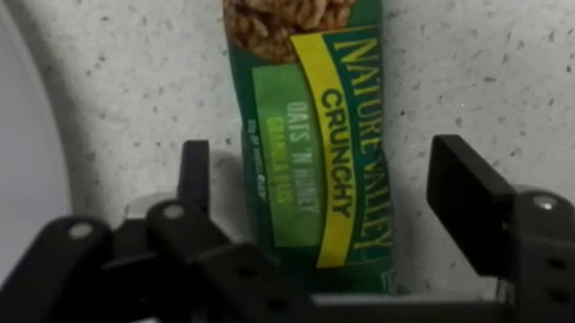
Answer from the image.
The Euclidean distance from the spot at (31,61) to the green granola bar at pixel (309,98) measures 2.9 inches.
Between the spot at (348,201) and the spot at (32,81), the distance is 3.6 inches.
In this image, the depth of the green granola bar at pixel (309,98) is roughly 6.0 inches.
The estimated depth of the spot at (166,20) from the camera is 6.5 inches.
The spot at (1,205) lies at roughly 6.6 inches from the camera.
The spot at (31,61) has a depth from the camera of 5.8 inches.
